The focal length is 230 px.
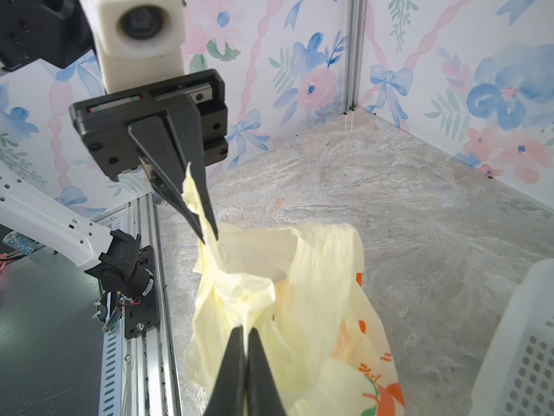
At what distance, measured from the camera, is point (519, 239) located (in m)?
0.458

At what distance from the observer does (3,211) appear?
0.885 feet

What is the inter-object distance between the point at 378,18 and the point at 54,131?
33.18 inches

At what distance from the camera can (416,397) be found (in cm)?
33.6

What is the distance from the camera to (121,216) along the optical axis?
0.644m

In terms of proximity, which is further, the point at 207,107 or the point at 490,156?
the point at 490,156

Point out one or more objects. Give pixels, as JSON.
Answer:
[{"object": "twisted wad", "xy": [241, 291]}]

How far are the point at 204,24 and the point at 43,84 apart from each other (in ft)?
1.198

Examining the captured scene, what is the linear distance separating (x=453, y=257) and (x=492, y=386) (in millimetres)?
230

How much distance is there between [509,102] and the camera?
1.595 feet

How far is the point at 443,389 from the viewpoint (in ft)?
1.115

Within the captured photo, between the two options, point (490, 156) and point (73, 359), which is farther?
point (490, 156)

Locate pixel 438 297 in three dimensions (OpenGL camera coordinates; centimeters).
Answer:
(25.7, -13.6, -41.1)

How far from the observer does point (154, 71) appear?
0.138 metres

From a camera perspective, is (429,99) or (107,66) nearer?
(107,66)

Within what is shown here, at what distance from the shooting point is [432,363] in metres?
0.358

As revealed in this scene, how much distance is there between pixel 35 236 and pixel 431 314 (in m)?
0.618

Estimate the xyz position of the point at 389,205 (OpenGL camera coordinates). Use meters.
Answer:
(0.238, 0.006, -0.539)
